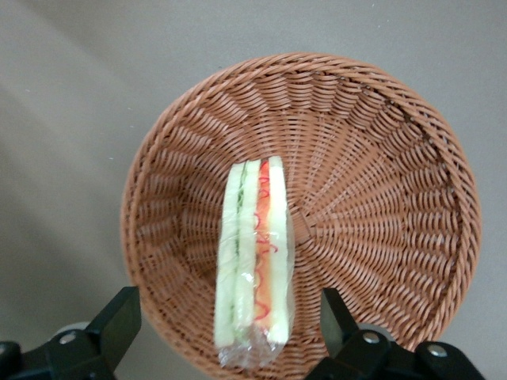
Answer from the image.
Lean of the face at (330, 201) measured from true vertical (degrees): 85 degrees
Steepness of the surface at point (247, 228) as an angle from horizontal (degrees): 42 degrees
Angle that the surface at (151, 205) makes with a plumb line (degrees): 32 degrees
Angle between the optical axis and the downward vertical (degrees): 8 degrees
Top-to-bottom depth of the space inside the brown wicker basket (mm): 43 millimetres
